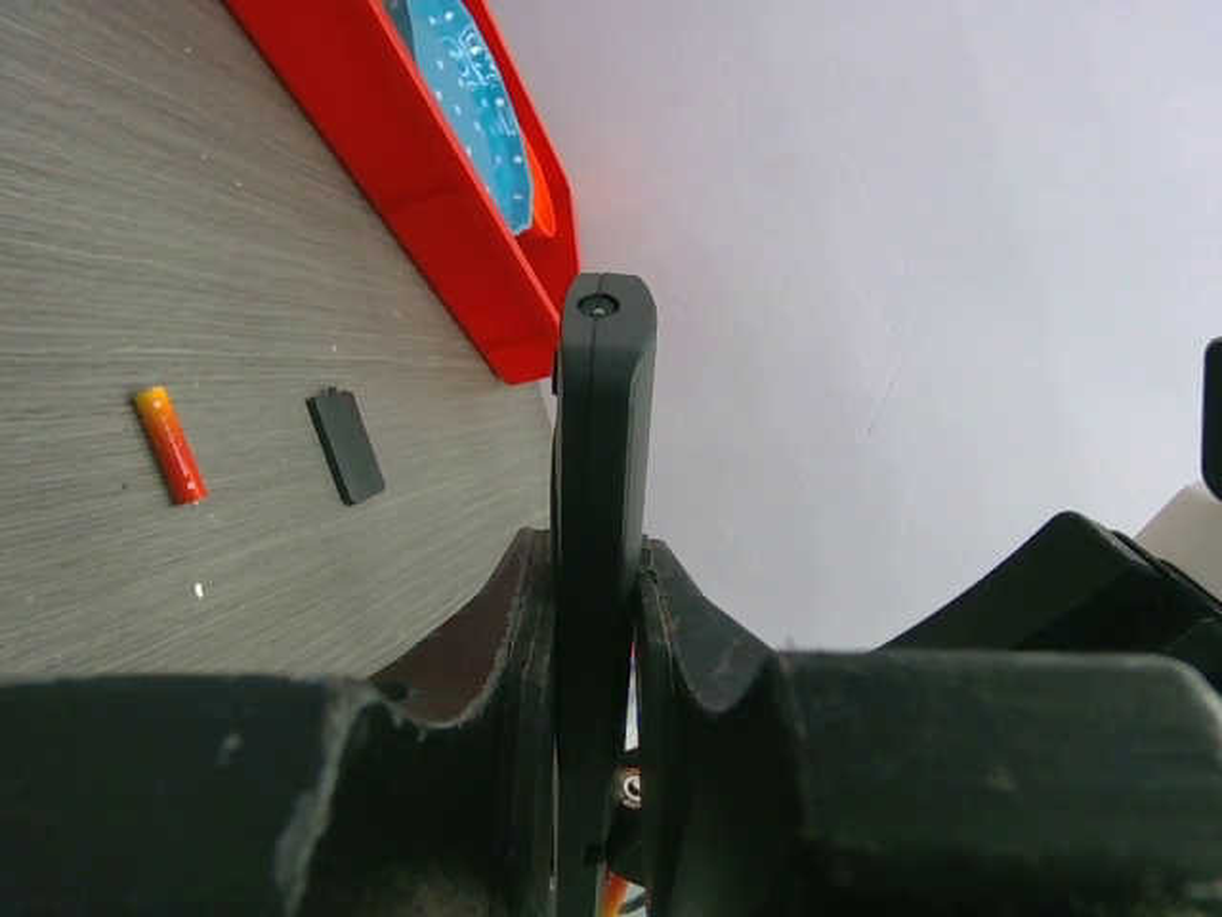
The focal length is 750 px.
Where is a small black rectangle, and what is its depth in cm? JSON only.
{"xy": [333, 409], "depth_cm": 37.8}
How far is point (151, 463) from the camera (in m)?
0.263
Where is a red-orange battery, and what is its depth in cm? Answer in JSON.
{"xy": [155, 409], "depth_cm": 26.1}
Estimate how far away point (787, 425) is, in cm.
77.8
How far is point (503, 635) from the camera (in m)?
0.091
